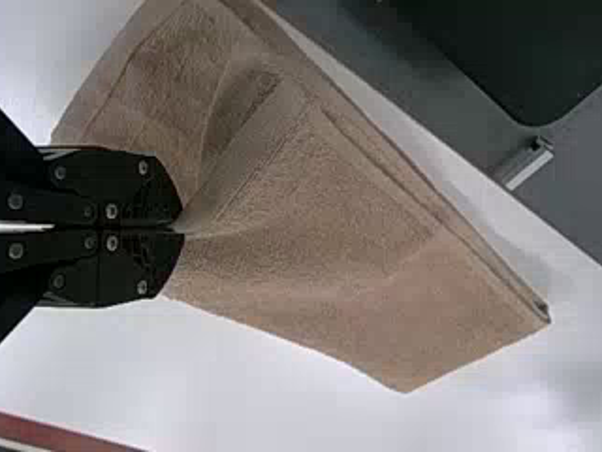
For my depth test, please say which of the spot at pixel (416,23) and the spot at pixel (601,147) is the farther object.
the spot at pixel (601,147)
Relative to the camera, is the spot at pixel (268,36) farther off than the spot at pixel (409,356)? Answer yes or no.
no
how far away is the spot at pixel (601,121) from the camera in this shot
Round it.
109 cm
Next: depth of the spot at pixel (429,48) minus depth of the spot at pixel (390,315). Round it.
62 cm
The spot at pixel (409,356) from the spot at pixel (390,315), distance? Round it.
7 cm
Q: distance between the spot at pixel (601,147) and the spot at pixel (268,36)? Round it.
127 cm
